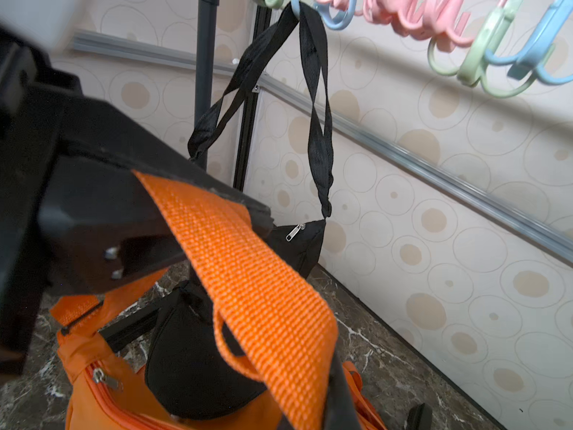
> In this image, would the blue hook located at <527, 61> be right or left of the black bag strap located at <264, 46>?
right
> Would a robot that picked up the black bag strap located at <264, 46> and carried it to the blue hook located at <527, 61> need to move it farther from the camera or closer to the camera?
closer
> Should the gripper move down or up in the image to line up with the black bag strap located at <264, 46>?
up
